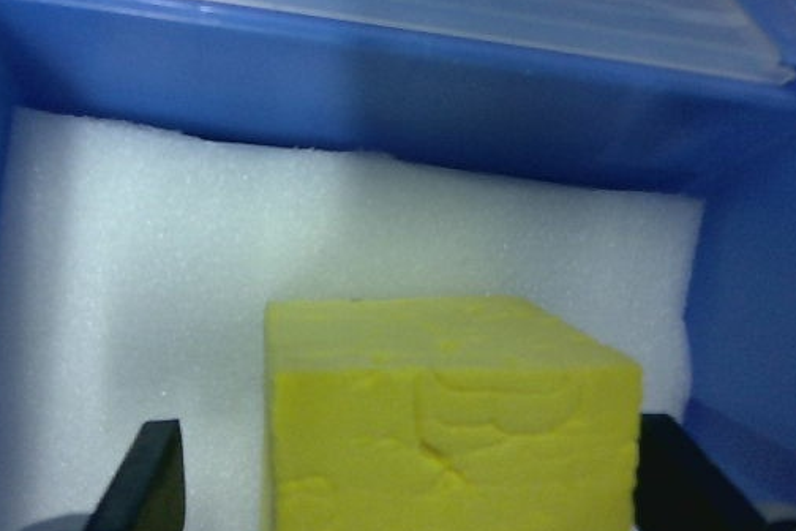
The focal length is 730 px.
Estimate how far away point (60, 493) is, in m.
0.167
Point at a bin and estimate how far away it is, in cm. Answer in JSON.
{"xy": [281, 29], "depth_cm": 14.1}
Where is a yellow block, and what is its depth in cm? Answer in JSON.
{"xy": [436, 422], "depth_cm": 11.7}
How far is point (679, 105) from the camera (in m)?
0.153
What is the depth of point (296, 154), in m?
0.176
